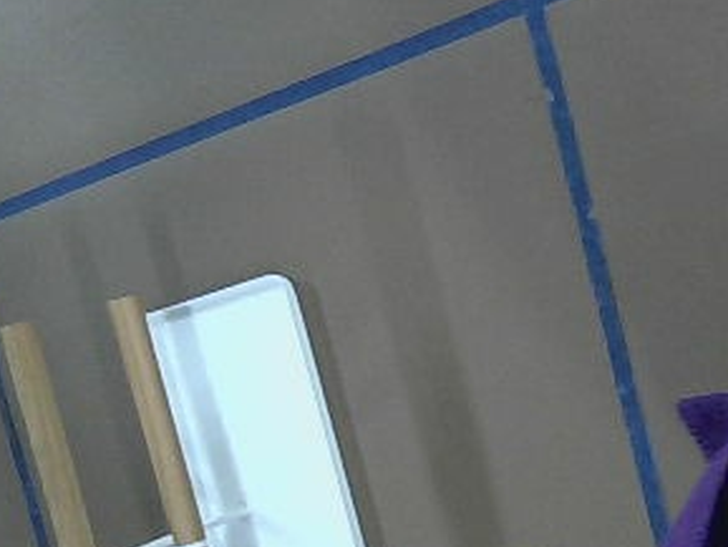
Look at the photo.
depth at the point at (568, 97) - 0.547 metres
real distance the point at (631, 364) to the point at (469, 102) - 0.149 metres
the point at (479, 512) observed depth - 0.584 metres
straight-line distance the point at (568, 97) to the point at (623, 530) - 0.207 metres
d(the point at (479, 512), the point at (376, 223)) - 0.158 metres
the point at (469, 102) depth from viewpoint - 0.573 metres
